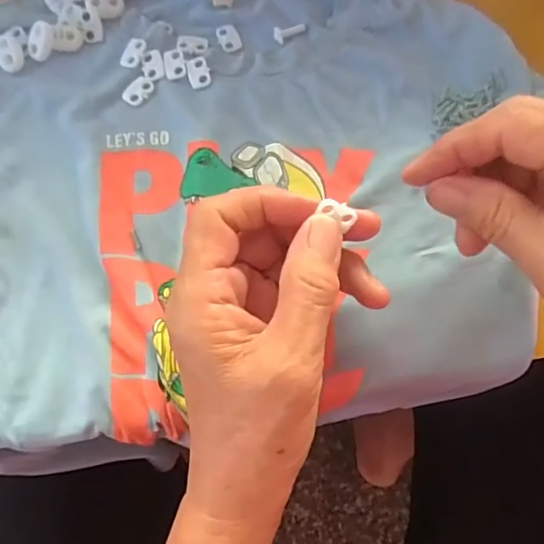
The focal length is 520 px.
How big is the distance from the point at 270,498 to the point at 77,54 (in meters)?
0.271

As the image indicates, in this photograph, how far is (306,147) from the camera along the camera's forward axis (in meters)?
0.294

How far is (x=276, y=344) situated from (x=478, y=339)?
0.422 feet

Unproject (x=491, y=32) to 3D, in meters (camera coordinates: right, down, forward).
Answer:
(0.126, -0.138, 0.302)

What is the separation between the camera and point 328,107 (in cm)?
30.0

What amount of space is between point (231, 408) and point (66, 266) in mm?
129

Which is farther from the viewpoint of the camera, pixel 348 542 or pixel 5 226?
pixel 348 542

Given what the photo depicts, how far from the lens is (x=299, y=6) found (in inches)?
12.61

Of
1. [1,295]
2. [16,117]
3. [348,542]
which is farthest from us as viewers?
[348,542]

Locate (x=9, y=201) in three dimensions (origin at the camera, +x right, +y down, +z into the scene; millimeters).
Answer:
(-142, -38, 283)

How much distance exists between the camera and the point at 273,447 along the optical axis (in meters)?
0.195

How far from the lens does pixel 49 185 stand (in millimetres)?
287

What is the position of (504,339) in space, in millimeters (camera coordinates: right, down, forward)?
(118, 34, 265)

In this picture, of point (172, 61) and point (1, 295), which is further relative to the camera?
point (172, 61)

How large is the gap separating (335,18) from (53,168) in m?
0.188

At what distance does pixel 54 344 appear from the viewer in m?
0.261

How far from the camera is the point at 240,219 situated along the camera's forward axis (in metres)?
0.208

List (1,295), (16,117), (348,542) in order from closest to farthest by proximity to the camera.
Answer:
(1,295) < (16,117) < (348,542)

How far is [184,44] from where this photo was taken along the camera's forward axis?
0.313 meters

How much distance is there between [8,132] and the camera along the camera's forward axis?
29.7 centimetres

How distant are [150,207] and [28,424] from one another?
12.5 cm

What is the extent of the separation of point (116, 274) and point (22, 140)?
10.1 centimetres

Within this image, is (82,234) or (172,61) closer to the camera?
(82,234)
